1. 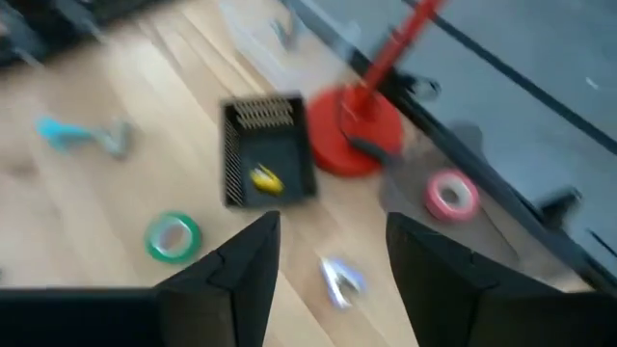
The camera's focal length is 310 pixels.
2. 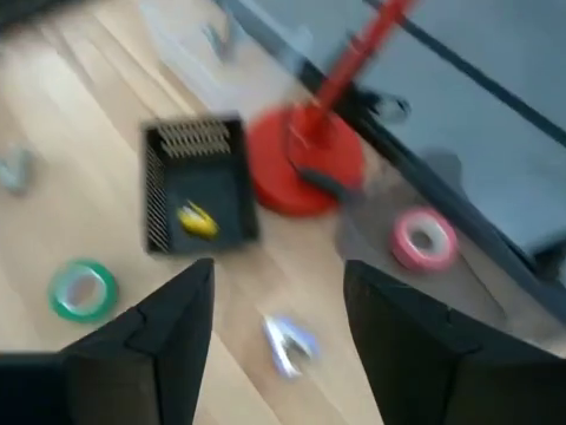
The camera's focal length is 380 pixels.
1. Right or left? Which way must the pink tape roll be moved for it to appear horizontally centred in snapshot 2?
left
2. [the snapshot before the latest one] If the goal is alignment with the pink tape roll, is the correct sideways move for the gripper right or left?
right
